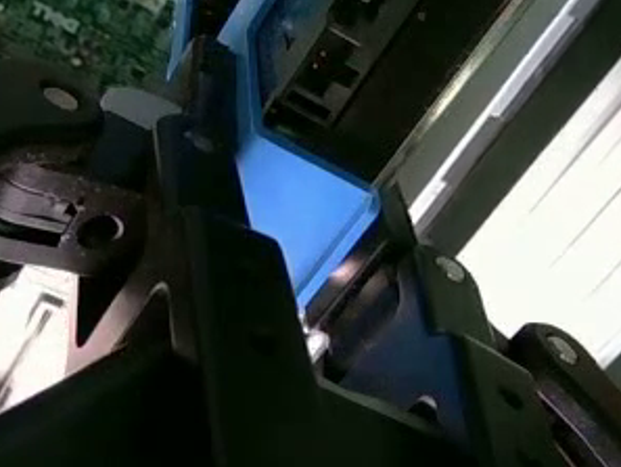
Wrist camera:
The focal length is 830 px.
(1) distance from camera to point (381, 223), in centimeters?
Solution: 13.8cm.
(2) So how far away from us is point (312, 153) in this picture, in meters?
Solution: 0.139m.
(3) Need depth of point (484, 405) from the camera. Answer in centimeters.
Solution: 9.6cm.
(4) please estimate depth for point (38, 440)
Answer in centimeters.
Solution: 7.0cm.
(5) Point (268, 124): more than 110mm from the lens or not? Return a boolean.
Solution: True
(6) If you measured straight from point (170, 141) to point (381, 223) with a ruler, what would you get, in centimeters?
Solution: 4.1cm.
